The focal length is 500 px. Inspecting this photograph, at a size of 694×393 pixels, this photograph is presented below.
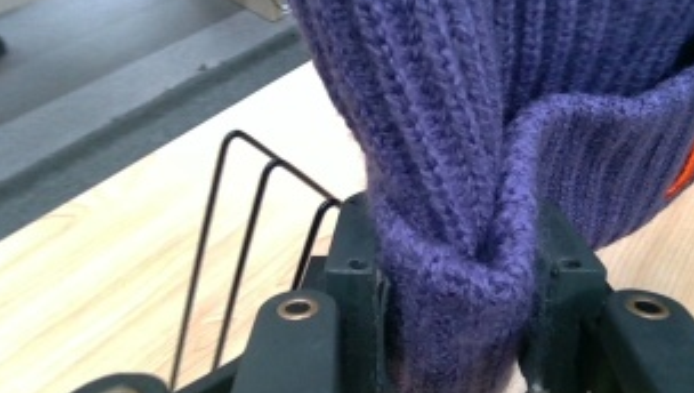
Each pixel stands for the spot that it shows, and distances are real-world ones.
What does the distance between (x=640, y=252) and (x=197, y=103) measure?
4.144 ft

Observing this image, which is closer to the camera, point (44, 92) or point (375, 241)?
point (375, 241)

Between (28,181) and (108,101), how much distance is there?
0.307 meters

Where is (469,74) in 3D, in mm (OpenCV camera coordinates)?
(17, -17, 69)

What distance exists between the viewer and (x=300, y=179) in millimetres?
423

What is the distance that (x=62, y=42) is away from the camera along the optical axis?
1.620 m

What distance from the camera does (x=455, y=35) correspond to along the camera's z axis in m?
0.067

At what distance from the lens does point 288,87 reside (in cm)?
52.0

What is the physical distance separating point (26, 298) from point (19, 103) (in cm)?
128.6

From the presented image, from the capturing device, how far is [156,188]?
1.424 ft

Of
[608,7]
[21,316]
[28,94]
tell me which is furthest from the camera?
[28,94]

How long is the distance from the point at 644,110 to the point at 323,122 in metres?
0.408

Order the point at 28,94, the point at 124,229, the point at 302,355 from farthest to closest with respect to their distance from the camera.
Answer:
the point at 28,94
the point at 124,229
the point at 302,355

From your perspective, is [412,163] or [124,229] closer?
[412,163]

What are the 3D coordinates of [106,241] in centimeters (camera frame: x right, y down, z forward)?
(-18.6, 3.5, 40.0)

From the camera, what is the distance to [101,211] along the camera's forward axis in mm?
420

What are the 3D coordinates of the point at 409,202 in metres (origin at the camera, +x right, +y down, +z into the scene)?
(0.010, 0.001, 0.075)

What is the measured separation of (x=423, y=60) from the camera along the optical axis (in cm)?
6.7

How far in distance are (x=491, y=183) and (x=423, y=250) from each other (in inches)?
0.60

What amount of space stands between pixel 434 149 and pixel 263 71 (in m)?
1.509

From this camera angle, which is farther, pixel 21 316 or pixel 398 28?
pixel 21 316

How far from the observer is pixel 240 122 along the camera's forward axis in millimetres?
486

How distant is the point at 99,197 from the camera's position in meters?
0.430
